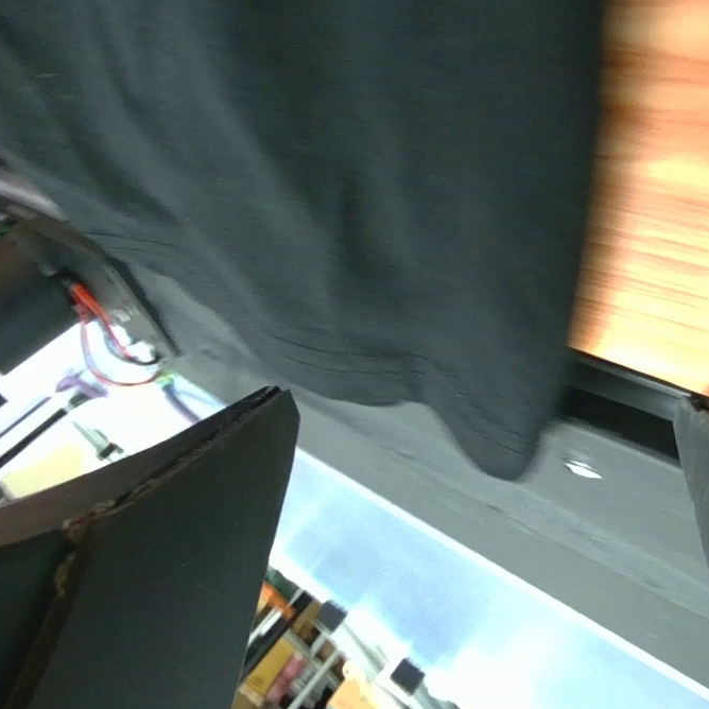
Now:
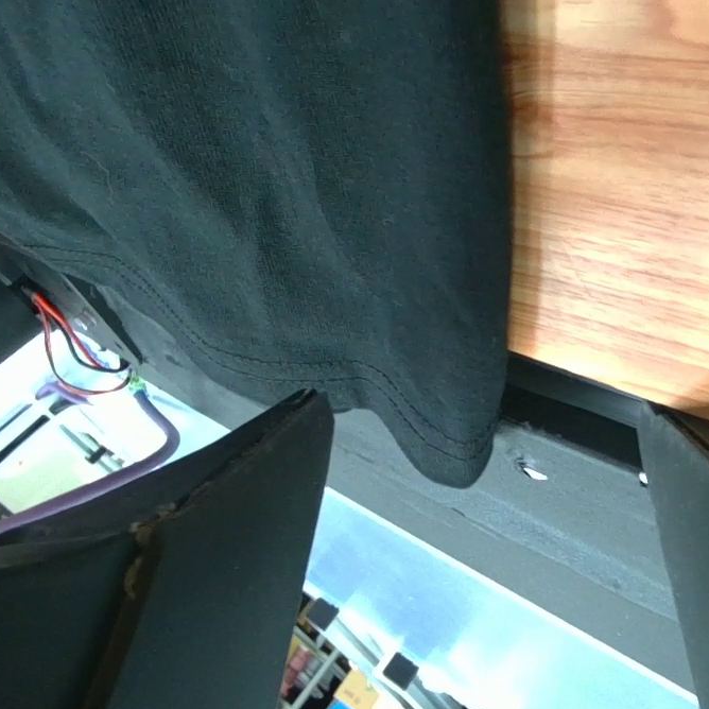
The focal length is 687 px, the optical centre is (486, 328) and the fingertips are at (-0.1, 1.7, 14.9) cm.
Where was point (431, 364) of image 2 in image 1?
[495, 358]
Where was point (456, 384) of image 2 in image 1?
[519, 378]
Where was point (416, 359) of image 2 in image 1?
[480, 352]
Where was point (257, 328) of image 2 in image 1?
[323, 319]
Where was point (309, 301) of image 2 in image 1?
[378, 294]
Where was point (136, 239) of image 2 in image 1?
[212, 229]
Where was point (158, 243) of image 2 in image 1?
[235, 233]
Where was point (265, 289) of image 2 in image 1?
[336, 281]
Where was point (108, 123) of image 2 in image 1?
[205, 116]
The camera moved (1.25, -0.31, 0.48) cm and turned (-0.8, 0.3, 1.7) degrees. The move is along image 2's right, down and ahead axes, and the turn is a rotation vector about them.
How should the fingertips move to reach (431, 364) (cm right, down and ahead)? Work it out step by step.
Match in image 1: (495, 358)
Lens distortion: small
Without the rotation = (495, 358) rotated by (0.8, -0.3, -1.7) degrees = (492, 348)
Disparity in x = 492 - 431 = 61 px
Pixels from centre = 492 - 486 = 6 px
Depth = (focal length * move right - pixels from centre * move ahead) / disparity = (687 * 1.25 - 6 * 0.48) / 61 = (858.75 - 2.88) / 61 = 855.87 / 61 = 14.0 cm
Right of the camera = (x - centre x) * depth / focal length = (431 - 486) * 14.0 / 687 = -1.1 cm
Down from the camera = (y - centre y) * depth / focal length = (364 - 328) * 14.0 / 687 = 0.7 cm
Offset = (right, down, depth) - fingertips = (-1.1, 0.7, 14.0) - (-0.1, 1.7, 14.9) = (-1.0, -1.0, -0.9) cm
Between the fingers? maybe
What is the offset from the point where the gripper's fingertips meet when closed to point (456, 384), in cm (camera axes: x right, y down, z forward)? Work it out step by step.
Match in image 1: (519, 378)
Lens distortion: small
Without the rotation = (519, 378) rotated by (0.8, -0.3, -1.7) degrees = (517, 367)
Disparity in x = 517 - 456 = 61 px
Pixels from centre = 517 - 486 = 31 px
Depth = (focal length * move right - pixels from centre * move ahead) / disparity = (687 * 1.25 - 31 * 0.48) / 61 = (858.75 - 14.88) / 61 = 843.87 / 61 = 13.8 cm
Right of the camera = (x - centre x) * depth / focal length = (456 - 486) * 13.8 / 687 = -0.6 cm
Down from the camera = (y - centre y) * depth / focal length = (384 - 328) * 13.8 / 687 = 1.1 cm
Offset = (right, down, depth) - fingertips = (-0.6, 1.1, 13.8) - (-0.1, 1.7, 14.9) = (-0.5, -0.6, -1.1) cm
Between the fingers? maybe
